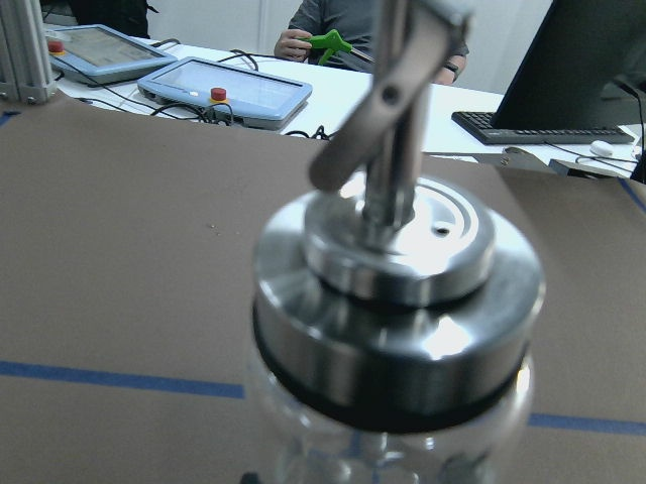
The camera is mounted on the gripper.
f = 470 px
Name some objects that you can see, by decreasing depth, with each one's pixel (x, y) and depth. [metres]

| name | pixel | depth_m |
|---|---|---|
| white computer mouse | [603, 148] | 1.022 |
| black keyboard | [477, 124] | 1.022 |
| black computer monitor | [566, 76] | 0.643 |

